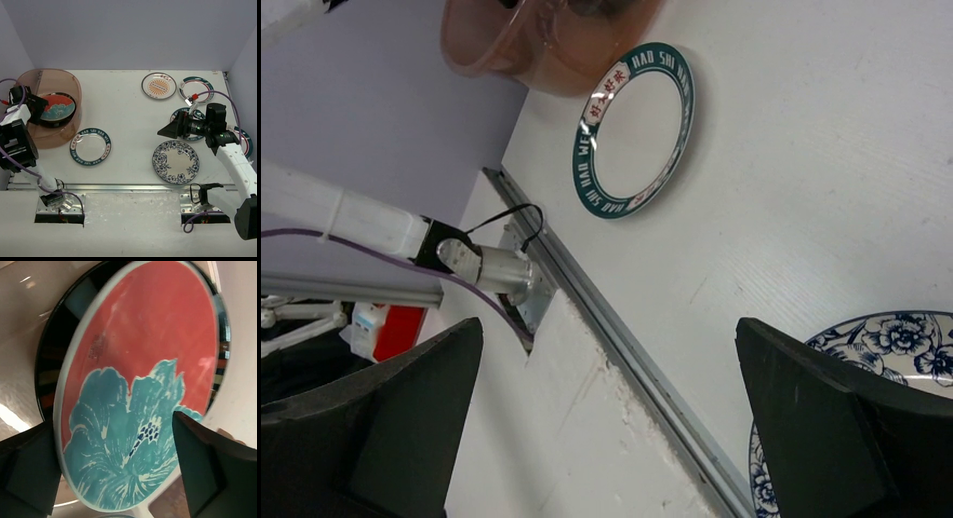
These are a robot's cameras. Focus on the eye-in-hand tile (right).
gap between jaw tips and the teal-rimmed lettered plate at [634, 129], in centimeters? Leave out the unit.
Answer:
38.4
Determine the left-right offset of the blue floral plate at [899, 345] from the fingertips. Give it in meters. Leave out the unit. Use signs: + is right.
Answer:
0.177
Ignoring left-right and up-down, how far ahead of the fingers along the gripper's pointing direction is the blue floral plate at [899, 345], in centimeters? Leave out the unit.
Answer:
4.9
